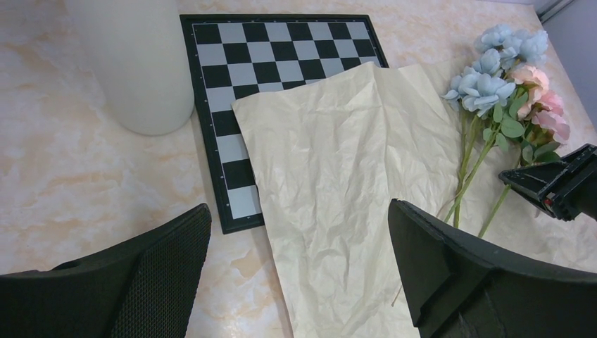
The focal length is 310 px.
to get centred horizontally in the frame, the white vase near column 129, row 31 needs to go right.
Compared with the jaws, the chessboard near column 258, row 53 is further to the left in the image.
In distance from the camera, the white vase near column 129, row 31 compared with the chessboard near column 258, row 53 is closer.
